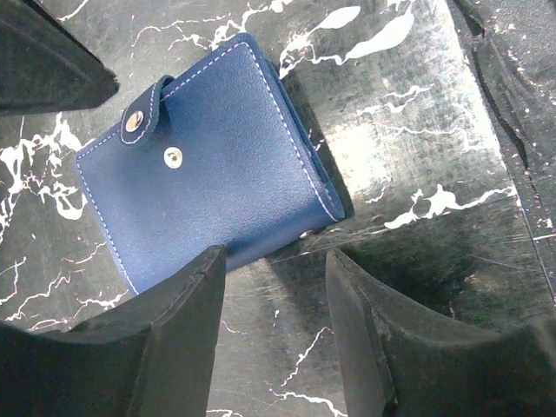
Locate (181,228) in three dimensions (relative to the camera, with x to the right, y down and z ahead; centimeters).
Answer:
(-4.1, 0.8, 15.8)

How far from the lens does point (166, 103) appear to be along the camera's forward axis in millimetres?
151

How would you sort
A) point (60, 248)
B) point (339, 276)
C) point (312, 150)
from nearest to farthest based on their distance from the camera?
point (339, 276)
point (312, 150)
point (60, 248)

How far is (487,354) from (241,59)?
0.12m

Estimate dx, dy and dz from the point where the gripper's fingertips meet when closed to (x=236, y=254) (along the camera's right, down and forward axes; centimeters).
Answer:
(-1.5, 0.0, 0.2)

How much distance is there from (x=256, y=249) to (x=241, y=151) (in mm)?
39

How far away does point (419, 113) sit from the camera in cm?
13.5

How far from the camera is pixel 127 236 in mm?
169

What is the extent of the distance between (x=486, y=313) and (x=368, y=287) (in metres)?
0.06

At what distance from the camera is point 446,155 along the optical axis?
133mm

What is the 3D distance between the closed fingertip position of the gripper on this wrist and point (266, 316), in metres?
0.04

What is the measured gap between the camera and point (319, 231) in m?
0.15

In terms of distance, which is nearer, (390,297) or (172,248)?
(390,297)

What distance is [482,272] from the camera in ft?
0.43

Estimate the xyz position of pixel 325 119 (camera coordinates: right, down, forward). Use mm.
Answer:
(19, -35, 149)

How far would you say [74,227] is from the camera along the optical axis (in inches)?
8.28

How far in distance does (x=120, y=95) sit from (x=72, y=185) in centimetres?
5.9

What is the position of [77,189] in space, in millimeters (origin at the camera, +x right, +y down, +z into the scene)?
(-110, -10, 206)

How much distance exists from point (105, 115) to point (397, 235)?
15.5cm

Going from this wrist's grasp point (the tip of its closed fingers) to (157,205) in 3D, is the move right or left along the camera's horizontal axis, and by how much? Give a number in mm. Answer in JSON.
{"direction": "left", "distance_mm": 50}

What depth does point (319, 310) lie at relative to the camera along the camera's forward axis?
0.515ft

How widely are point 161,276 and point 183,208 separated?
34mm

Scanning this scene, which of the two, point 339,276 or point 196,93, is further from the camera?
point 196,93

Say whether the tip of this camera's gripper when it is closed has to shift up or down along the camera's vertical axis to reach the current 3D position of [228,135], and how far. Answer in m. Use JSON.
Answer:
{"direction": "up", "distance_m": 0.047}

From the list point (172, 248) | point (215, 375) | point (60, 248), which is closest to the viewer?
point (172, 248)

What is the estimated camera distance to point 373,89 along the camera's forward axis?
0.461 ft

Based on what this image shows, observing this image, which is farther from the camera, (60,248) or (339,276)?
(60,248)
